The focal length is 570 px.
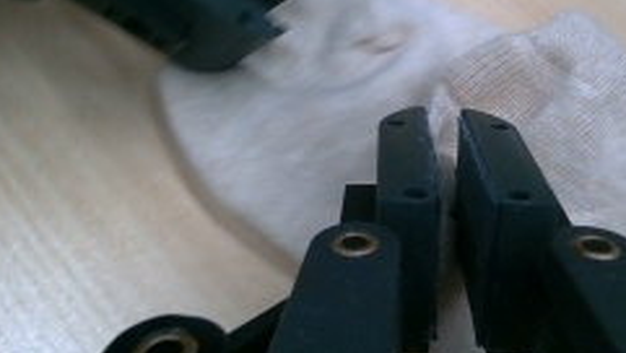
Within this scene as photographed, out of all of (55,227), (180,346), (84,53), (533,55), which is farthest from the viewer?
(84,53)

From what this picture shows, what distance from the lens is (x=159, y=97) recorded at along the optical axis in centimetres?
13.9

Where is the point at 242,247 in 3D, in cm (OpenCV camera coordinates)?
(-1.4, 1.5, 12.2)

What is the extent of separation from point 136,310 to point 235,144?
0.037m

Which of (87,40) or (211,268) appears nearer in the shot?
(211,268)

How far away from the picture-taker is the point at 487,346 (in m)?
0.075

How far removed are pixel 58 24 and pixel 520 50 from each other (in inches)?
4.49

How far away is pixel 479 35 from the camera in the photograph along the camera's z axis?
0.417ft

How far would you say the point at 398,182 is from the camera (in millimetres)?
77

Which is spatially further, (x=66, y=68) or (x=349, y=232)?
(x=66, y=68)

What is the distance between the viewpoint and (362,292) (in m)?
0.062

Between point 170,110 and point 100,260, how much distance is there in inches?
1.42

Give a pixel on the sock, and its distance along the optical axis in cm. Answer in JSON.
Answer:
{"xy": [292, 118], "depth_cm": 11.4}

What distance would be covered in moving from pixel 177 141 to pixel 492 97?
0.071 meters

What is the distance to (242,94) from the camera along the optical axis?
12.3 centimetres

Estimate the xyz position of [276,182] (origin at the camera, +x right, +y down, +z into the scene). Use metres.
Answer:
(-0.006, 0.001, 0.109)

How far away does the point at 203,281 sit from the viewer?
119mm

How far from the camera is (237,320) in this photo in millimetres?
115
